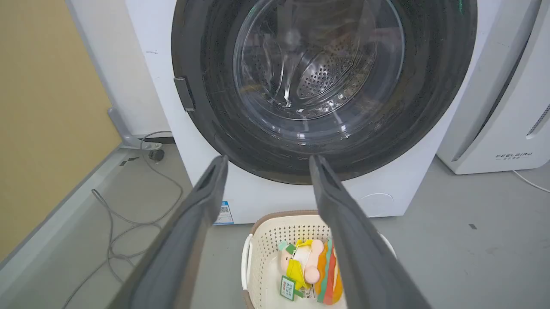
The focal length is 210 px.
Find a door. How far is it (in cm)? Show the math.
Location: (206, 56)
Opposite edges: (188, 92), (456, 92)
Size in the image = 456 - 188 = 268 px
Physical size: about 46.3 cm
Distance = focal length * physical size / size in the image = 210 * 46.3 / 268 = 36.3 cm
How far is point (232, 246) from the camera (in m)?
0.624
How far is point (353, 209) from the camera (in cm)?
6.6
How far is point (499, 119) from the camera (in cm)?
60.0
